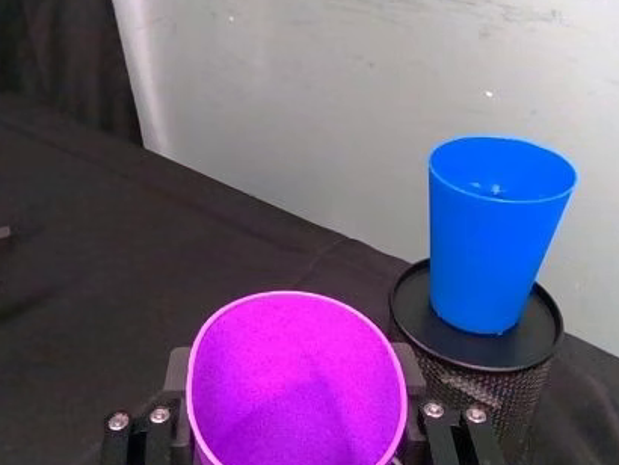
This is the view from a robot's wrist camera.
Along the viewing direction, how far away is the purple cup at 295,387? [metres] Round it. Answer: I'd estimate 0.17m.
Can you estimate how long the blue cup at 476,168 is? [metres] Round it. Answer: Around 0.09m long.
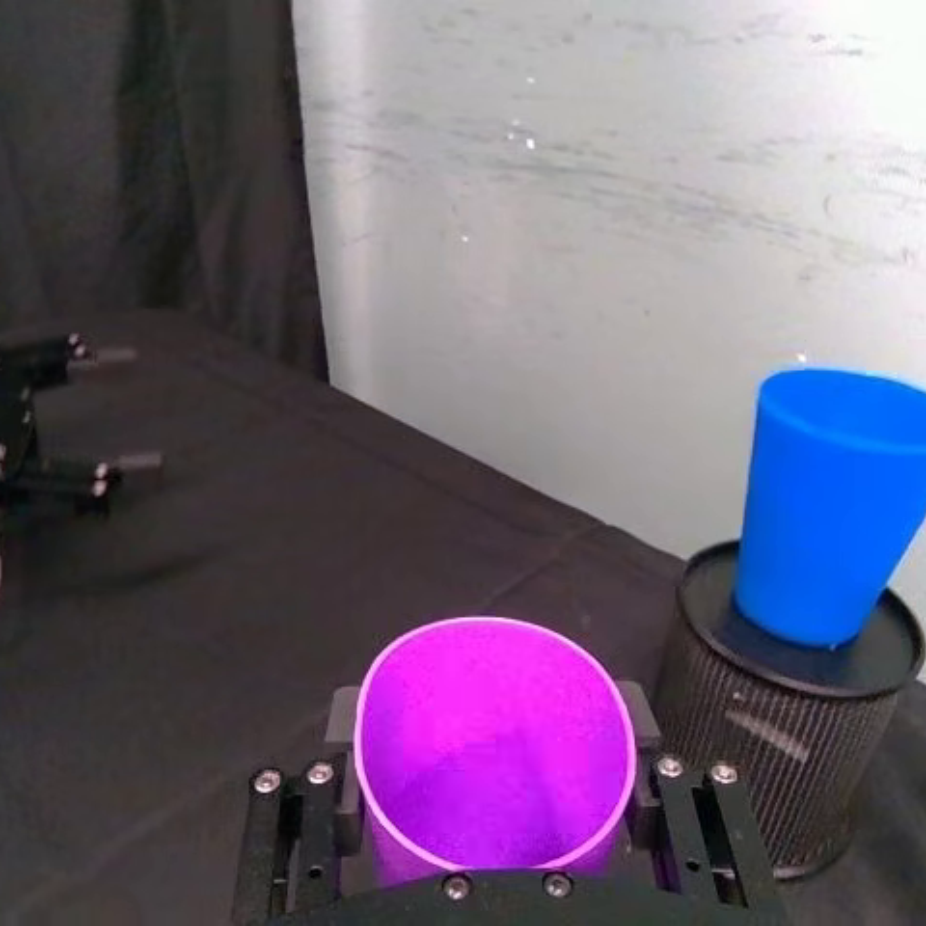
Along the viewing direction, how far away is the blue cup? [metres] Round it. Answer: I'd estimate 0.22m.
